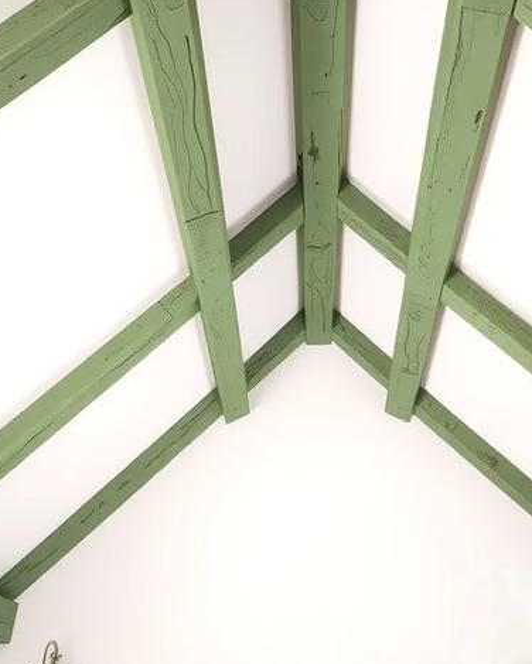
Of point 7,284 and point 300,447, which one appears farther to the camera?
point 300,447

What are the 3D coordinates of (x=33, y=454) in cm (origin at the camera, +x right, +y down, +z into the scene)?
(-105, 57, 315)

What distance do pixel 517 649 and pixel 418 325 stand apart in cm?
192

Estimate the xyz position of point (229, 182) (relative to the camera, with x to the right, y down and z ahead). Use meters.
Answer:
(-0.14, -0.60, 3.01)

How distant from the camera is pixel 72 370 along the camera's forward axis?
9.93ft

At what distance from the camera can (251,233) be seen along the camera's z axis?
10.8 feet

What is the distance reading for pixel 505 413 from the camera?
3.42m

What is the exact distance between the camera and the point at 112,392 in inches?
131

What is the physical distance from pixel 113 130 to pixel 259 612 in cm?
261

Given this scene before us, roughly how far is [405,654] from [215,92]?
116 inches

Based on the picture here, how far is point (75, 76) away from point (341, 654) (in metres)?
3.02

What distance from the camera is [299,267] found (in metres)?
3.88

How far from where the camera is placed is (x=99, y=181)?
2550mm

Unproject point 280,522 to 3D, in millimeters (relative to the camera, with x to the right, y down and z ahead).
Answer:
(89, 1150, 4020)

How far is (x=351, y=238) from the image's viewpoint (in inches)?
140

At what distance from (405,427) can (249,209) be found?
183 centimetres

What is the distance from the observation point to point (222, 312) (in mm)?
3269

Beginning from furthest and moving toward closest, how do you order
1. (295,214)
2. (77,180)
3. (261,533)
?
(261,533) > (295,214) > (77,180)

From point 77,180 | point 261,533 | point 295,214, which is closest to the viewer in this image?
point 77,180

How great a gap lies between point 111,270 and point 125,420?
40.2 inches

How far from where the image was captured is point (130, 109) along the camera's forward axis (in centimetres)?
247

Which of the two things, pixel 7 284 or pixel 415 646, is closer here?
pixel 7 284
